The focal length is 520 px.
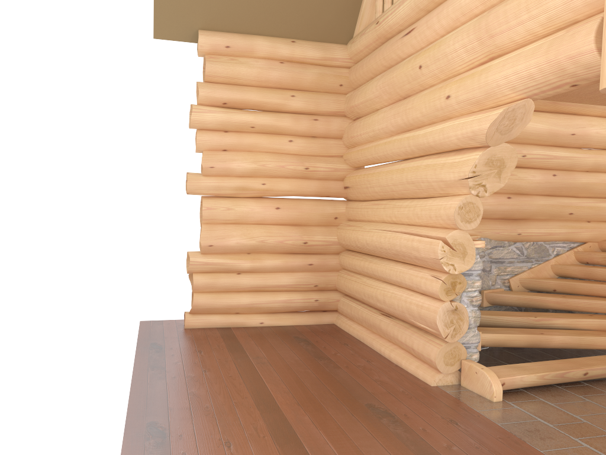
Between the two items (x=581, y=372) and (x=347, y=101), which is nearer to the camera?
(x=581, y=372)

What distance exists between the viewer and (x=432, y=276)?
18.4 feet

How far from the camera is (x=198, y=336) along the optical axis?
7.33 metres

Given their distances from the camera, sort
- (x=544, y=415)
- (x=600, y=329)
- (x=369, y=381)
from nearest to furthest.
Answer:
(x=544, y=415) < (x=369, y=381) < (x=600, y=329)

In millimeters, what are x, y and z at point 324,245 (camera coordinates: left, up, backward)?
(-328, -282, -8192)

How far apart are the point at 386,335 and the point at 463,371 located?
4.35ft

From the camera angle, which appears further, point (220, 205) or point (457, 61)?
point (220, 205)

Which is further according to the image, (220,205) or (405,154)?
(220,205)

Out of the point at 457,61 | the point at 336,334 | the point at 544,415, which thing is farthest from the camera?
the point at 336,334

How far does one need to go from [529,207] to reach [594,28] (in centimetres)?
382

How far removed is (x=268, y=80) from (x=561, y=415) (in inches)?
226

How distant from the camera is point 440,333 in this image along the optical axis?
534 centimetres

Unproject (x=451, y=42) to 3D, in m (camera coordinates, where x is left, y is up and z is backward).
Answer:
(-1.47, 1.83, -5.20)

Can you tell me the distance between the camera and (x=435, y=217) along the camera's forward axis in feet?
18.5

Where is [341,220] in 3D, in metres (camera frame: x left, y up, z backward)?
(-0.61, 0.12, -8.36)

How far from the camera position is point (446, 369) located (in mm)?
5429

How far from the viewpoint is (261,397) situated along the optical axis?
5001 millimetres

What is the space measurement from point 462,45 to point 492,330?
311 centimetres

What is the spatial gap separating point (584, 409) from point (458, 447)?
1650mm

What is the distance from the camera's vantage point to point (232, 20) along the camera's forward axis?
25.1ft

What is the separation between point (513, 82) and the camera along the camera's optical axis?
4.32 meters

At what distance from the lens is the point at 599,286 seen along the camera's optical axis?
6680 millimetres

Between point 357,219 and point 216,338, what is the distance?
2.71 metres
